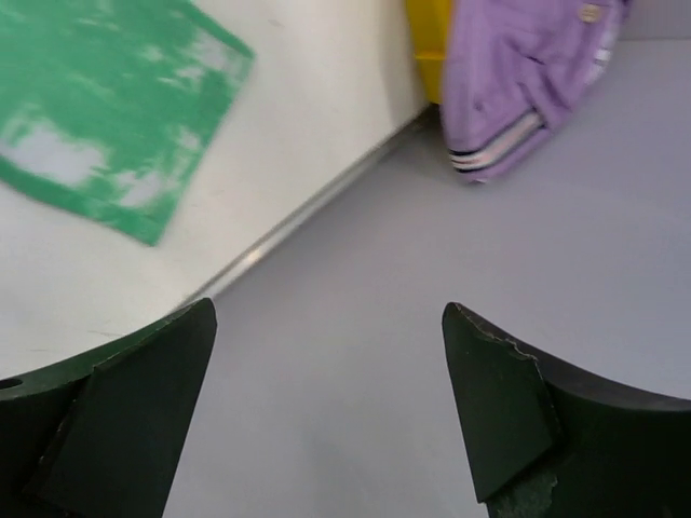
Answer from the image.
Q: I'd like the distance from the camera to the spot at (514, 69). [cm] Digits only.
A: 35.5
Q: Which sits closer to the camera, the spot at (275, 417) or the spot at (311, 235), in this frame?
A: spot at (275, 417)
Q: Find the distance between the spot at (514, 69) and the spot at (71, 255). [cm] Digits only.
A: 36.5
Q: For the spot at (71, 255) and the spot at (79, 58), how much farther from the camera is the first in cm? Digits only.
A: 3.5
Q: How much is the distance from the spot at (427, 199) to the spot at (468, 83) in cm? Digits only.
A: 10.0
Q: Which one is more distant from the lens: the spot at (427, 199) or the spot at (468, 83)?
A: spot at (427, 199)
